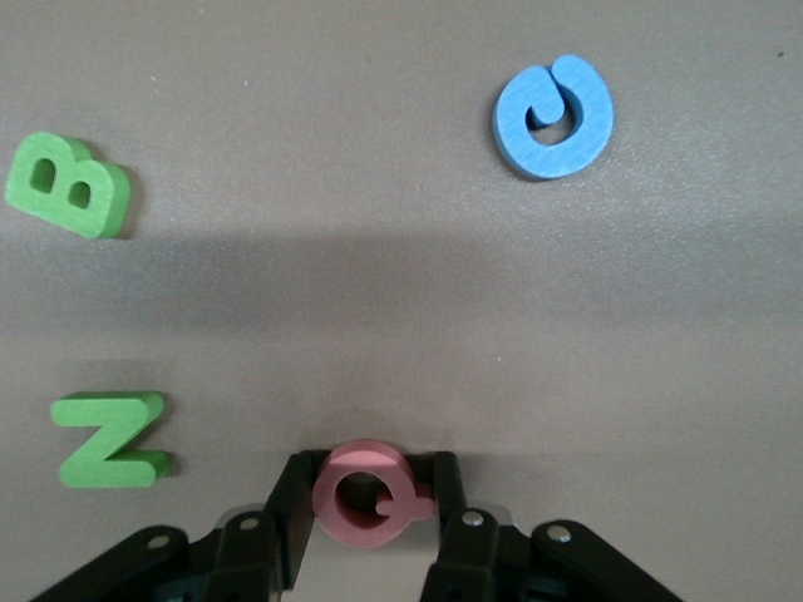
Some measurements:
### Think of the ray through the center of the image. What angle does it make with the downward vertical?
7°

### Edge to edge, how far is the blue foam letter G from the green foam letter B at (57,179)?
10.8 centimeters

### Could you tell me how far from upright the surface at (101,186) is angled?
89°

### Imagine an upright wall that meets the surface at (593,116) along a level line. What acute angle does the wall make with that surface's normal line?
4°

